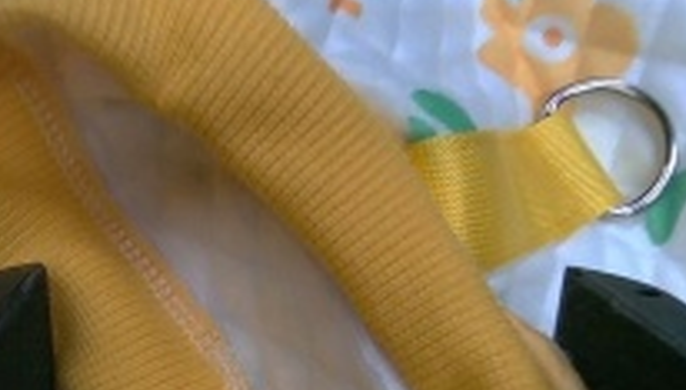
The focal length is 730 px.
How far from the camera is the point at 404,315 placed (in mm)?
86

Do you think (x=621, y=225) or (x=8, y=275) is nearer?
(x=8, y=275)

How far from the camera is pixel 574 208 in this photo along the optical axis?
0.432 feet

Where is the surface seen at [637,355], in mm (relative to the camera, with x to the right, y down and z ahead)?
(31, 17, 81)

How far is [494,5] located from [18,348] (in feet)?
0.348

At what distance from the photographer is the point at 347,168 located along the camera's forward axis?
8.9 centimetres

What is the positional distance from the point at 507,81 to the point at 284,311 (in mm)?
66

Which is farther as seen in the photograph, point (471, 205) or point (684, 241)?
point (684, 241)

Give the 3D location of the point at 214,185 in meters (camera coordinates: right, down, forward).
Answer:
(-0.018, -0.001, 0.098)

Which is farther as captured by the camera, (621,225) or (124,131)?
(621,225)

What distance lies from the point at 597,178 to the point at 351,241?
2.56 inches

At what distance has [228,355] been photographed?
91 mm

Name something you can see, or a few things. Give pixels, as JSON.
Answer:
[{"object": "metal ring", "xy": [614, 145]}]

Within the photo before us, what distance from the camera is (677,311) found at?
3.36 inches

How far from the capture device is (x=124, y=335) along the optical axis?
0.085 metres

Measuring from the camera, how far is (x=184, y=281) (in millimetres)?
100

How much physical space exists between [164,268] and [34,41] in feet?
0.115

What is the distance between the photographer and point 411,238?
87mm
